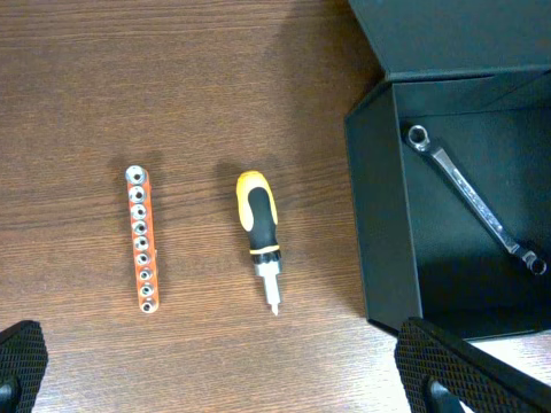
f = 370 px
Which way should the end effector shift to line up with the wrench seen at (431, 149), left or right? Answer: right
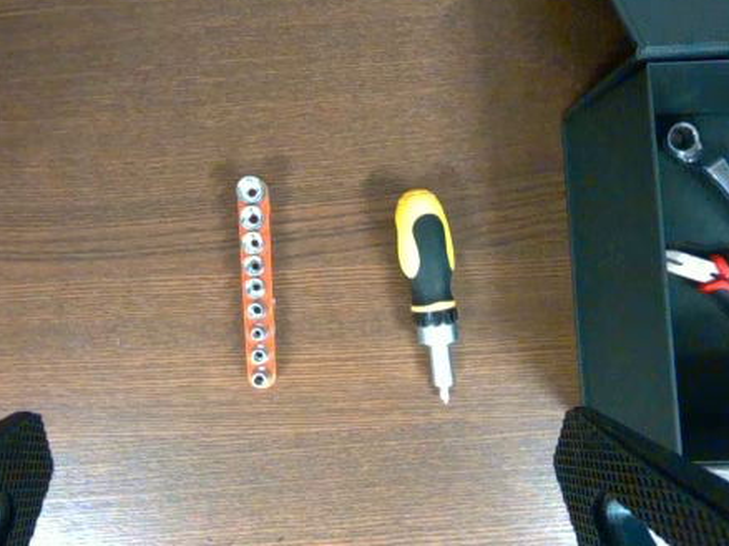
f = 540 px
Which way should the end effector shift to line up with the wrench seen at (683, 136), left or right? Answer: right
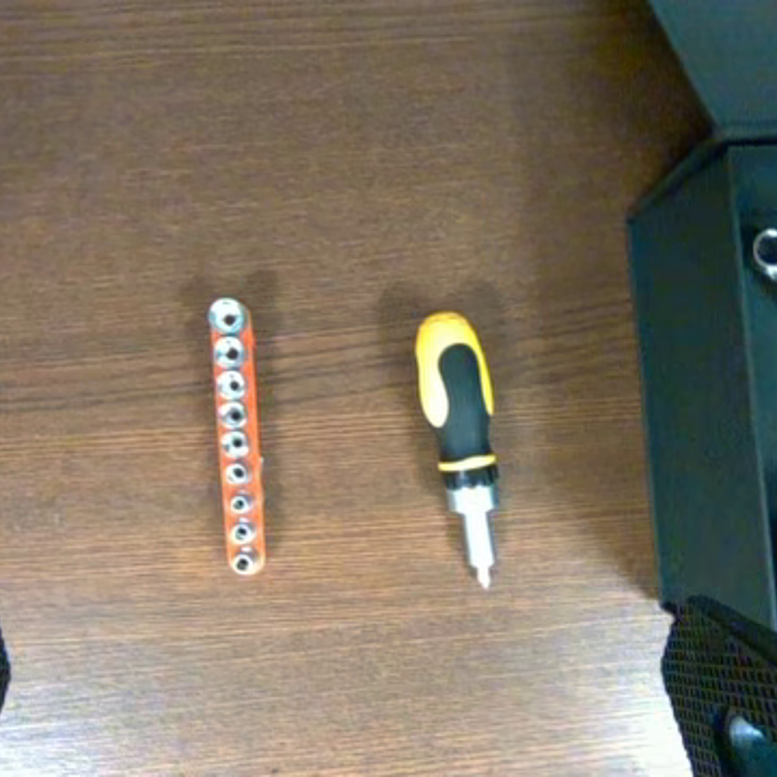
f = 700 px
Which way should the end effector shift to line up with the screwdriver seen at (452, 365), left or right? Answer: right
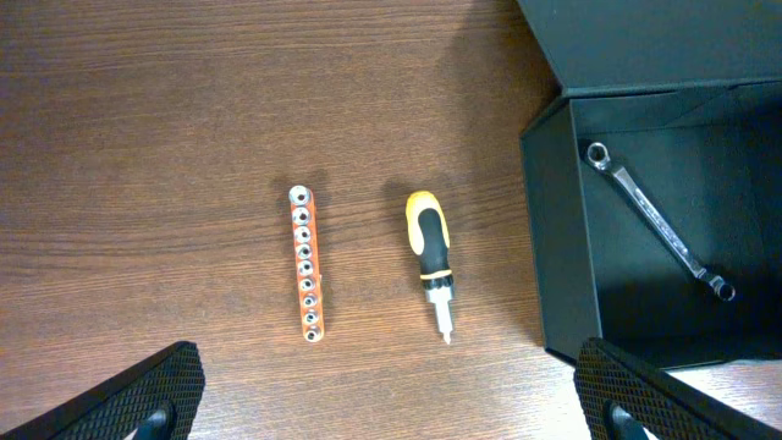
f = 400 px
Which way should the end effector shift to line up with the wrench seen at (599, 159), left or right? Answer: right
